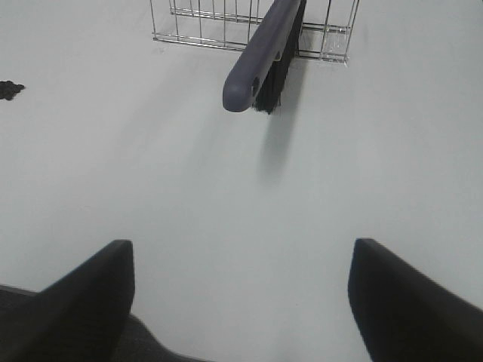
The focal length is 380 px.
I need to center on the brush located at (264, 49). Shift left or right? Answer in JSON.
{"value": "right"}
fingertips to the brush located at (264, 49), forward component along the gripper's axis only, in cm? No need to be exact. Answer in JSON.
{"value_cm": 28}
